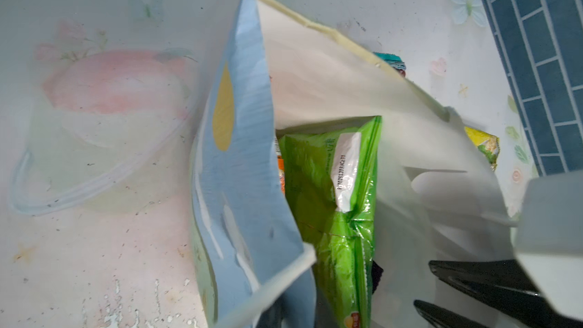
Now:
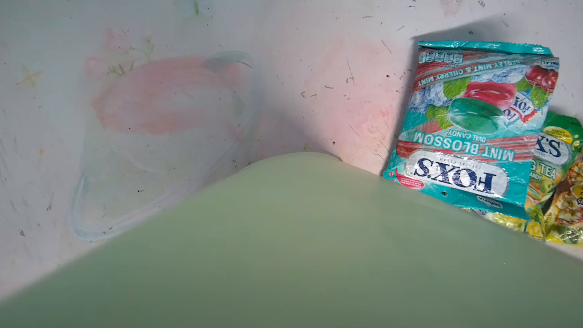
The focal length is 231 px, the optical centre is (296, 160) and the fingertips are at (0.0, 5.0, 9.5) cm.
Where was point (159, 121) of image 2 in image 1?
[111, 102]
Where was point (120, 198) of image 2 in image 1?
[68, 171]
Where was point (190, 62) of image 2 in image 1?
[141, 54]
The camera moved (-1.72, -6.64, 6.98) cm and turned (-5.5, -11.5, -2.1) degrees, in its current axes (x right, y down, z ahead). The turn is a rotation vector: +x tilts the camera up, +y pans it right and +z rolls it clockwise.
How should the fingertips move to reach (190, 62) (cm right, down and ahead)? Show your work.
Same point in image 1: (141, 54)
Lens distortion: small, but non-square pixels can throw off triangulation
Depth ≈ 25.3 cm
Right of the camera ≈ -11.6 cm
Down from the camera ≈ -10.1 cm
From the fingertips = (right, down, depth) - fingertips = (-11.6, -10.1, 25.3) - (0.0, 5.0, 9.5) = (-11.6, -15.1, 15.8) cm
Is that point where the fingertips would close? no
